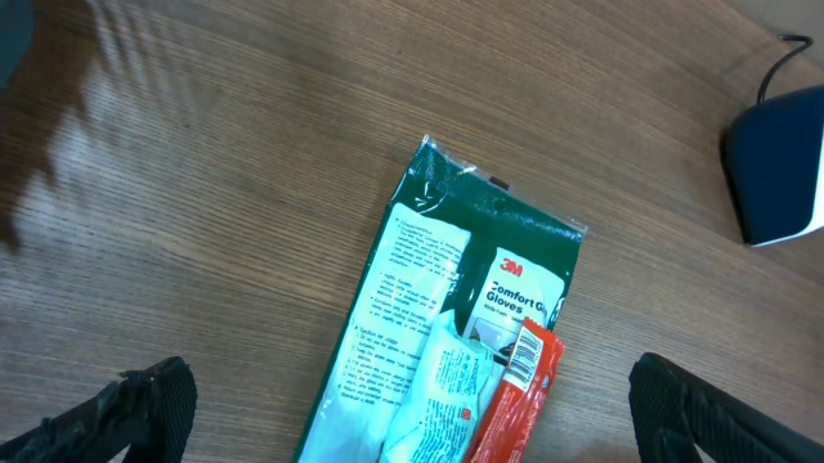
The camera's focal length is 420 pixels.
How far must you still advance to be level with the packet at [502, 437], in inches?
3.6 in
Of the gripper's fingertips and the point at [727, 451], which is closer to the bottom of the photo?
The point at [727, 451]
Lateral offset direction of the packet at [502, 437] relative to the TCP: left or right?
Right
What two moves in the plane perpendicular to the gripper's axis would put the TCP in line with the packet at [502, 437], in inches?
2.1 in to the right, 5.5 in down
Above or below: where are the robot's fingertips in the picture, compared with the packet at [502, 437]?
Above
